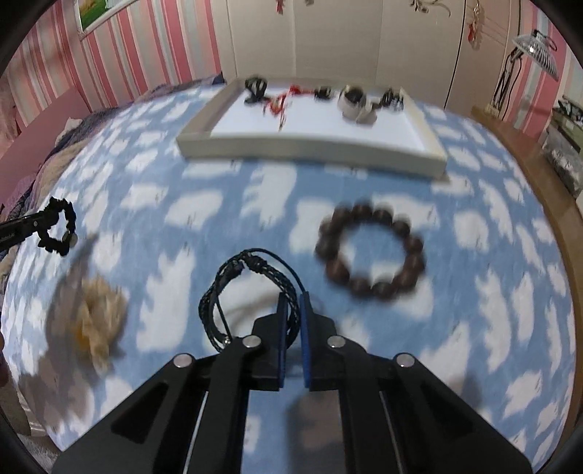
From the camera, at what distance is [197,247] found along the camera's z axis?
0.189 meters

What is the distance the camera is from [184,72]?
4.475 ft

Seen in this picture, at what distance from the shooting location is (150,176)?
0.820ft

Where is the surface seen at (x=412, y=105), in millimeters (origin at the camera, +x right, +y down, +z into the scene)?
(201, -224, 288)

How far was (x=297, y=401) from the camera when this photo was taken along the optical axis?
0.122 metres

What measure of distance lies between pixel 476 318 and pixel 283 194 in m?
0.223

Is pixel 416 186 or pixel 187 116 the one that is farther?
pixel 187 116

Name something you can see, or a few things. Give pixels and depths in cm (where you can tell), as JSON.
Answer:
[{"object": "white tray", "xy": [309, 149], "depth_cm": 22.8}, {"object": "braided cord bracelet", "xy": [252, 266]}]

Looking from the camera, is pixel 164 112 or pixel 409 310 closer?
pixel 409 310

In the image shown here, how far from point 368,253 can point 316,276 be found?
5.0cm

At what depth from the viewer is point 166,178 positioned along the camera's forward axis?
244 millimetres

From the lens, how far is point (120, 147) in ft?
1.002

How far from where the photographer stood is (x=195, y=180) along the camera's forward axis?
0.777ft

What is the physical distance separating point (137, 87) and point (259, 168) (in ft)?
7.789

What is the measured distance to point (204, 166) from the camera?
0.822ft

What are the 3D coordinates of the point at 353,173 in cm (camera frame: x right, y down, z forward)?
(6.9, -7.4, 23.5)

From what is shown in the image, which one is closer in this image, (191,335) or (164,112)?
(191,335)

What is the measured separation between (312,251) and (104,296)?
190mm
